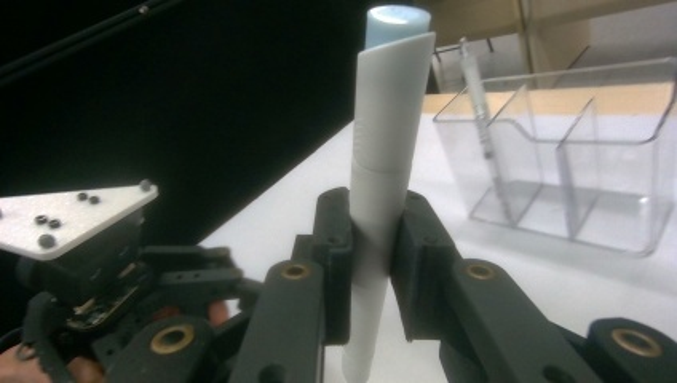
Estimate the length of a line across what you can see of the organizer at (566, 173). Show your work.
Real size ≈ 11.5 cm
Edge pixels: (555, 72), (555, 235)
Size in the image = 235 - 72 = 163 px
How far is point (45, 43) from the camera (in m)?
0.900
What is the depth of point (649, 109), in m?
0.211
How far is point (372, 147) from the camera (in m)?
0.074
